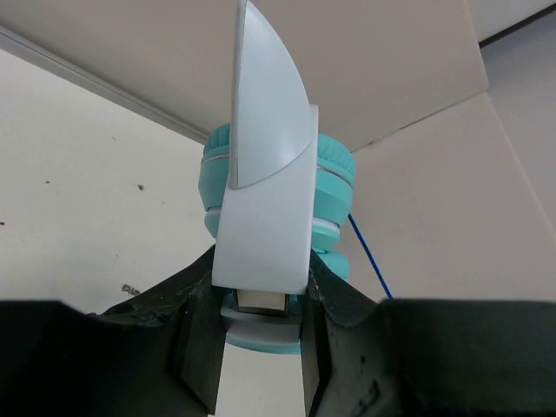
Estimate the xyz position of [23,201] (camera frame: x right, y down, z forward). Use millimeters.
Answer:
(-295, -12, 391)

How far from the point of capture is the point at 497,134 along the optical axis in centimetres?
75.5

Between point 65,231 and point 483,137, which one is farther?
point 483,137

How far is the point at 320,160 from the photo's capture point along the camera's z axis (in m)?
0.138

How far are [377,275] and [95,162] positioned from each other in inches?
26.21

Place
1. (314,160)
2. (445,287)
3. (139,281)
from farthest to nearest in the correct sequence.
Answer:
(445,287)
(139,281)
(314,160)

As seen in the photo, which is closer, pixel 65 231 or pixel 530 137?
pixel 65 231

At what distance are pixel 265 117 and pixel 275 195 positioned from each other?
0.024m

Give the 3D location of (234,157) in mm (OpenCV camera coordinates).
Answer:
(-13, -17, 105)

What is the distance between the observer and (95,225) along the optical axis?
1.498 ft

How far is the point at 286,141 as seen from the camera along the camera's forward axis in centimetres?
10.9

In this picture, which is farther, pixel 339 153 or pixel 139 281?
pixel 139 281

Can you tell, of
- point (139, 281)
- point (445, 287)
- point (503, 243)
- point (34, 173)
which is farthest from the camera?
point (445, 287)

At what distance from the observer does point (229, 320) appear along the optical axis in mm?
107

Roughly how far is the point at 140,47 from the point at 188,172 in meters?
0.228

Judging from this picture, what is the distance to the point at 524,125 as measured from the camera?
72.1 cm

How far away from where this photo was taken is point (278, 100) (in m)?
0.106

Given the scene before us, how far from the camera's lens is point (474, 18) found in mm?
618

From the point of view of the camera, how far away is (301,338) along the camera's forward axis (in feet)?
0.356

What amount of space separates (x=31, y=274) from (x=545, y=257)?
856mm

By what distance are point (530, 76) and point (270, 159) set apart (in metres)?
0.874

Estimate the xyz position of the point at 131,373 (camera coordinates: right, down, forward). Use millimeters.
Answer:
(-21, 23, 49)

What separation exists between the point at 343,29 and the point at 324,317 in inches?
23.57
